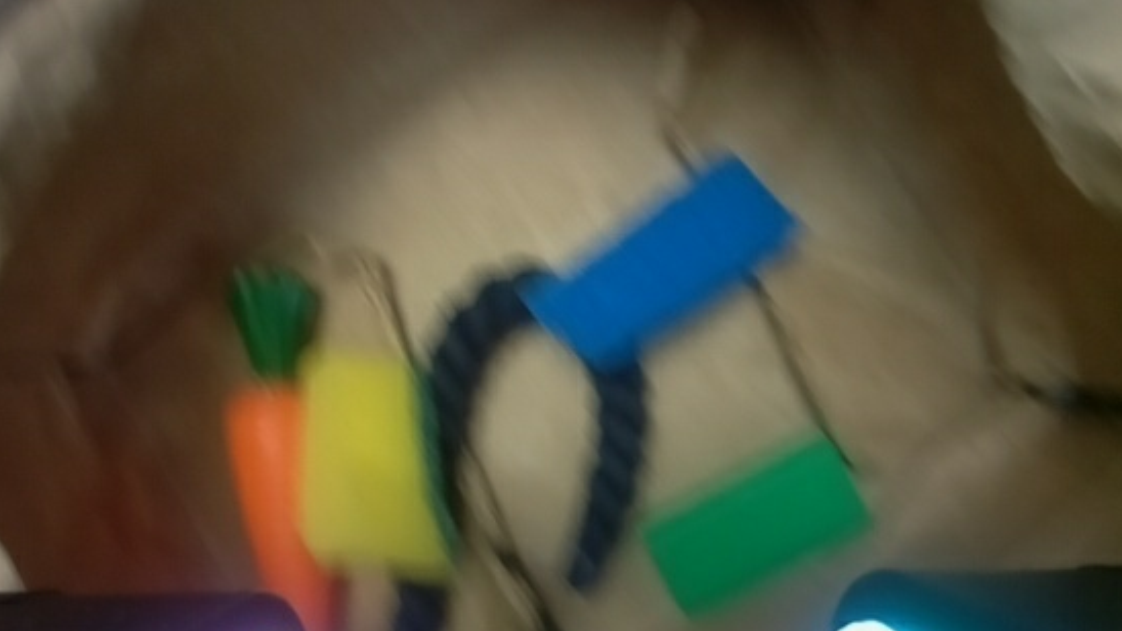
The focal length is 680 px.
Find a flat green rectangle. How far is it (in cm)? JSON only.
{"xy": [756, 525], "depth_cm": 19.5}
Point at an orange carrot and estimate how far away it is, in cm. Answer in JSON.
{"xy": [265, 466], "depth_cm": 18.6}
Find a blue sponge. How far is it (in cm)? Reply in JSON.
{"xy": [658, 265], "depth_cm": 17.3}
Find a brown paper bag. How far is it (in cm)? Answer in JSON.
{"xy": [885, 146], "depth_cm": 19.4}
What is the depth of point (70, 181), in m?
0.14
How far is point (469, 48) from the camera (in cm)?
19.6
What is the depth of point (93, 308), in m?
0.19
